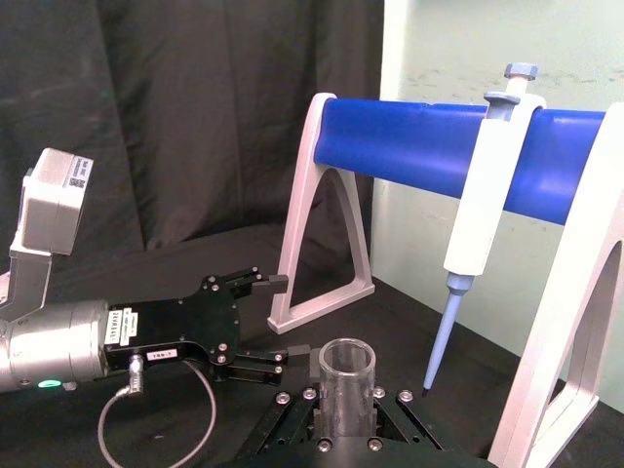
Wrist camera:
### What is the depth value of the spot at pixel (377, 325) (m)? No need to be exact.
0.50 m

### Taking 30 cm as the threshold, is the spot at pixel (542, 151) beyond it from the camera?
nope

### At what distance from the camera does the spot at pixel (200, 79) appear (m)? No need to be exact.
0.66 m

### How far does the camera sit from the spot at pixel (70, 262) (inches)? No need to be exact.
26 in

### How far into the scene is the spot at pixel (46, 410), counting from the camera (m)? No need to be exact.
0.37 m

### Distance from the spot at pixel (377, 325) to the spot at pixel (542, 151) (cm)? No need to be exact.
31 cm

